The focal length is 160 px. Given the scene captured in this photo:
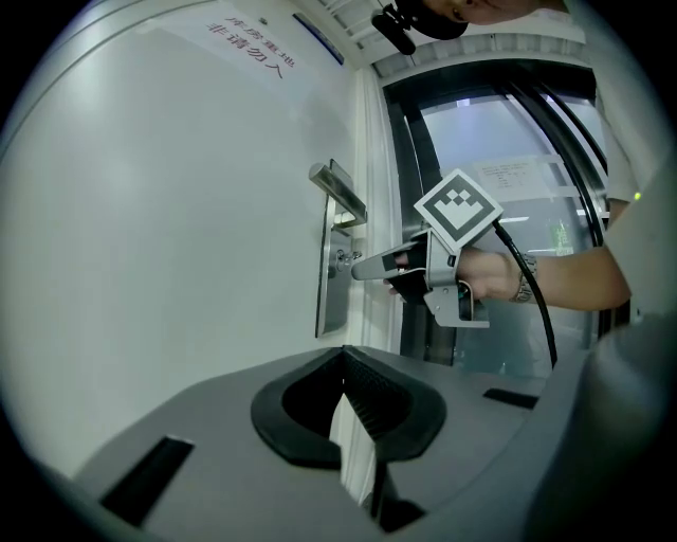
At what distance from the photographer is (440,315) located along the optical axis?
157 mm

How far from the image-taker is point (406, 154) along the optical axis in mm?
677

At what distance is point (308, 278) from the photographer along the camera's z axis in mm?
227

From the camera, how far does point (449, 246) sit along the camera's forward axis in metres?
0.129

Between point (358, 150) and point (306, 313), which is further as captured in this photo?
point (358, 150)

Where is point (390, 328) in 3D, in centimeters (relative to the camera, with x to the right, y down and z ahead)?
(11.6, 13.6, 34.9)

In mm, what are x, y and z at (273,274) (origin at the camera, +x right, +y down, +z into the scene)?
(-80, 6, 183)

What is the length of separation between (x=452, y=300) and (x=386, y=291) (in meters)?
0.200

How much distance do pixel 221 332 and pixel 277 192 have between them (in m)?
0.177

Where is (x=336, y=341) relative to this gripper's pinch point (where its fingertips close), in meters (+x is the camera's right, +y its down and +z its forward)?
(-0.015, 0.073, 0.158)

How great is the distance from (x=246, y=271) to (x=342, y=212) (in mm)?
185

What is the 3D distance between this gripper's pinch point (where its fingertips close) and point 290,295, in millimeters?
118

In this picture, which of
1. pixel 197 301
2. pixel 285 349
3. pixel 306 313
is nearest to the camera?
pixel 197 301

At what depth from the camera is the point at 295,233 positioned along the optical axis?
21.2 centimetres

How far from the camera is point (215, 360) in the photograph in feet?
0.393

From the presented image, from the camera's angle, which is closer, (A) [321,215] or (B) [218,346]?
(B) [218,346]

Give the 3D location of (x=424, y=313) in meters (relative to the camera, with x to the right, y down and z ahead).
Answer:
(0.286, 0.150, 0.500)

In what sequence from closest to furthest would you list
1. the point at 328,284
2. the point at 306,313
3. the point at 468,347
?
the point at 306,313 → the point at 328,284 → the point at 468,347

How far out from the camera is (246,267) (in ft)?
0.516

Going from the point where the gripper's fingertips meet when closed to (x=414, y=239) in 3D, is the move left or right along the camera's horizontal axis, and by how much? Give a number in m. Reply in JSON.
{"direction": "right", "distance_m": 0.072}

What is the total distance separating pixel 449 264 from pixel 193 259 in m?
0.234

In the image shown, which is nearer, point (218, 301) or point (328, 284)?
point (218, 301)

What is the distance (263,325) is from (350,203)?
0.632 ft

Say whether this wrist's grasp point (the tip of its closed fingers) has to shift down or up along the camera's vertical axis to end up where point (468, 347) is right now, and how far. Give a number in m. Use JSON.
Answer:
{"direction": "down", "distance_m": 0.248}

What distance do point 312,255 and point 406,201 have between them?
0.545 metres

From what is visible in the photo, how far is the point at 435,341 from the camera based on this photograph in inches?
20.91

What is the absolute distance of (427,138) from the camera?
678 mm
